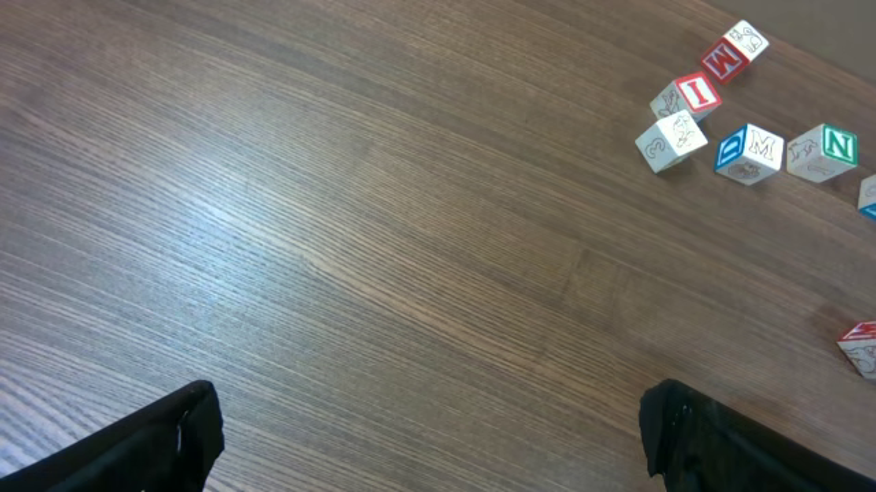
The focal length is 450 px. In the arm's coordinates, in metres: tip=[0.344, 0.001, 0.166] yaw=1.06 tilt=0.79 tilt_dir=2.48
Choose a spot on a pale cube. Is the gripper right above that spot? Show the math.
Pale cube: pixel (674, 137)
Where the gripper would land: (389, 397)
Gap right in the picture ≈ 0.193 m
Gap up in the picture ≈ 0.178 m
Picture right, in the arm's axes = (cos(yaw), sin(yaw)) = (cos(1.06), sin(1.06)) = (0.489, 0.872)
Picture up, in the arm's axes = (-sin(yaw), cos(yaw)) = (-0.872, 0.489)
Move = gap right · picture right + gap up · picture up = 0.193 · (0.489, 0.872) + 0.178 · (-0.872, 0.489) = (-0.061, 0.255) m
Goal = tip + move = (0.344, 0.001) + (-0.061, 0.255) = (0.283, 0.256) m
Length of the move = √((-0.061)² + 0.255²) = 0.262 m
Lined up (within 0.02 m)? 0.262 ≥ 0.02, so no
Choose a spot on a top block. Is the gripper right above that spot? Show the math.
Top block: pixel (743, 43)
Where the gripper would land: (389, 397)
Gap right in the picture ≈ 0.270 m
Gap up in the picture ≈ 0.273 m
Picture right, in the arm's axes = (cos(yaw), sin(yaw)) = (cos(1.06), sin(1.06)) = (0.489, 0.872)
Picture up, in the arm's axes = (-sin(yaw), cos(yaw)) = (-0.872, 0.489)
Move = gap right · picture right + gap up · picture up = 0.270 · (0.489, 0.872) + 0.273 · (-0.872, 0.489) = (-0.106, 0.369) m
Goal = tip + move = (0.344, 0.001) + (-0.106, 0.369) = (0.238, 0.370) m
Length of the move = √((-0.106)² + 0.369²) = 0.384 m
Lined up (within 0.02 m)? 0.384 ≥ 0.02, so no
